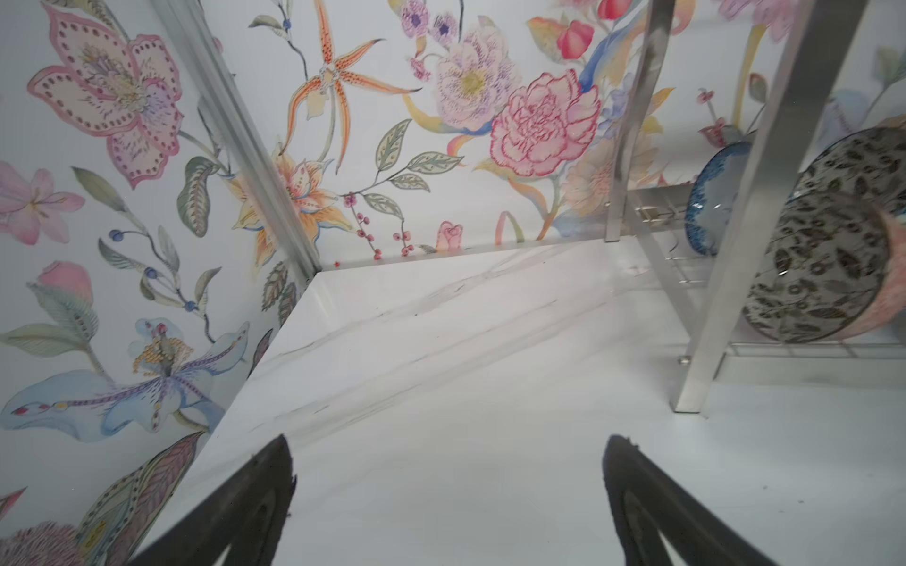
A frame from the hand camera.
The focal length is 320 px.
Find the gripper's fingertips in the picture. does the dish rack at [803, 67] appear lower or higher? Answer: higher
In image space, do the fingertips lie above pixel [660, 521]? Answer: yes
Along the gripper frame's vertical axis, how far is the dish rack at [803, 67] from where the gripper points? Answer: 10.2 cm up
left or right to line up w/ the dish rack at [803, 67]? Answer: right
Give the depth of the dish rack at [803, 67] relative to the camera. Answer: 14.3 cm
